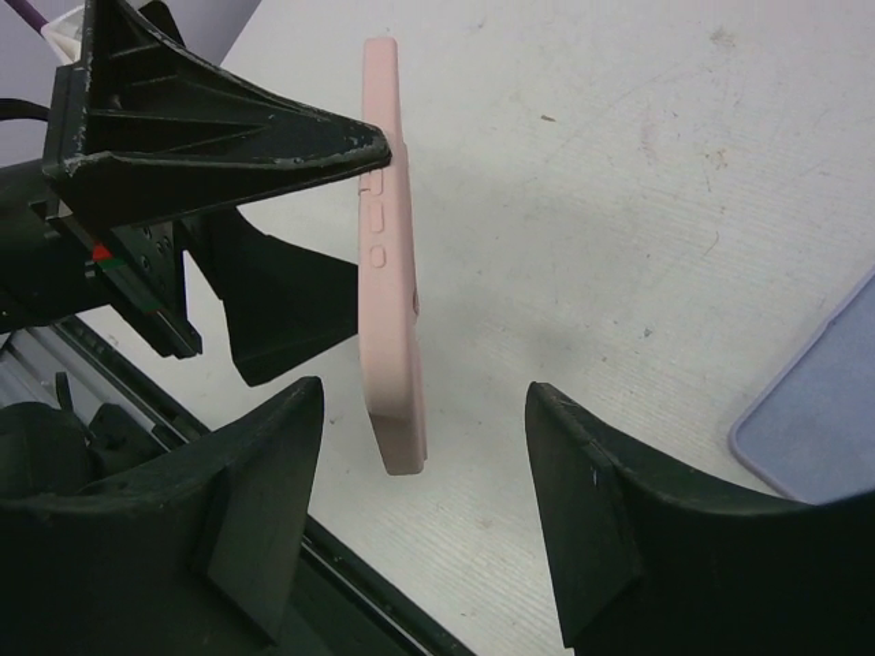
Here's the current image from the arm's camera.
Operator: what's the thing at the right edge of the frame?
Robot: flat blue-grey object with a rounded corner
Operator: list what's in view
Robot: phone in pink case, black robot grippers, blue-grey rounded item, pale tabletop
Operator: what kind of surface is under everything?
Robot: It's an off-white tabletop with some stains and scuff marks.
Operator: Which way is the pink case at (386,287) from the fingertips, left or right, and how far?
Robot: left 0.9 cm
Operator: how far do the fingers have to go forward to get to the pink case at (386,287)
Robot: 1.2 cm
